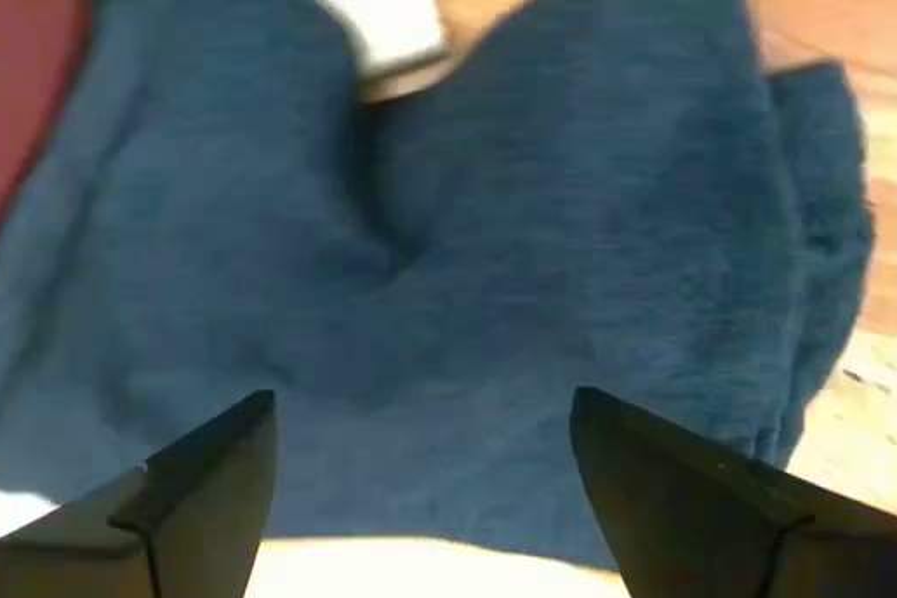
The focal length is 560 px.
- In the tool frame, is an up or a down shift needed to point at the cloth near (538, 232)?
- up
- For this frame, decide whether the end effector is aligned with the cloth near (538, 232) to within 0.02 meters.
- no
